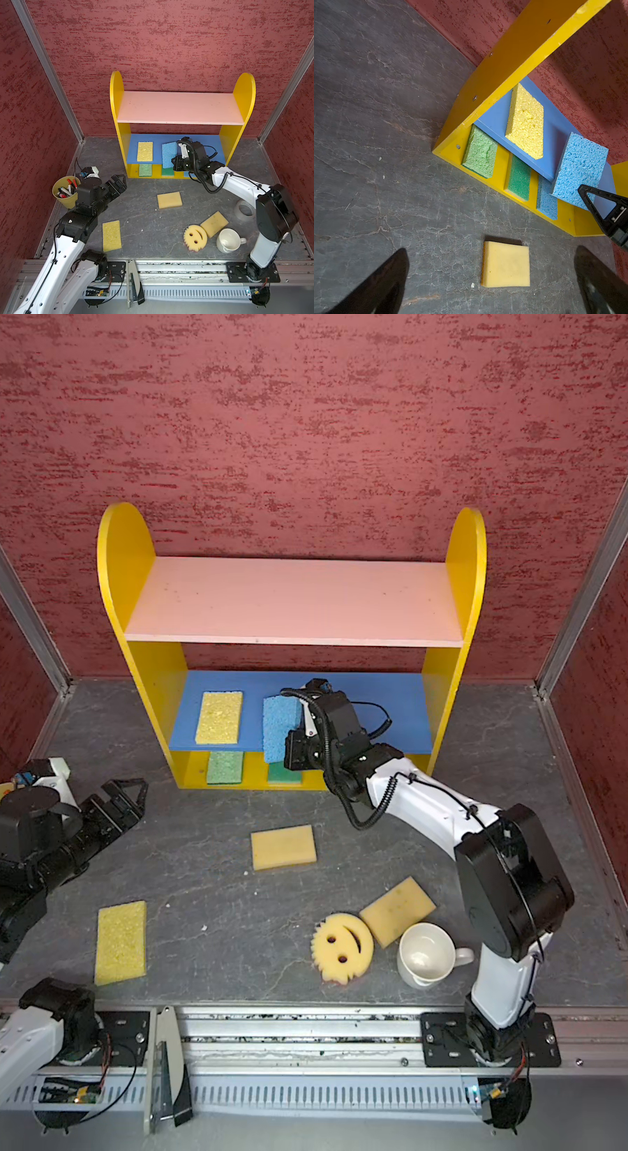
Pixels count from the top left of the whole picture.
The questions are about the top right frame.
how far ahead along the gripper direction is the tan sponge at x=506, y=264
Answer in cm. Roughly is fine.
16 centimetres.
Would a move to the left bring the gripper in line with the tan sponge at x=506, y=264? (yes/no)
No.
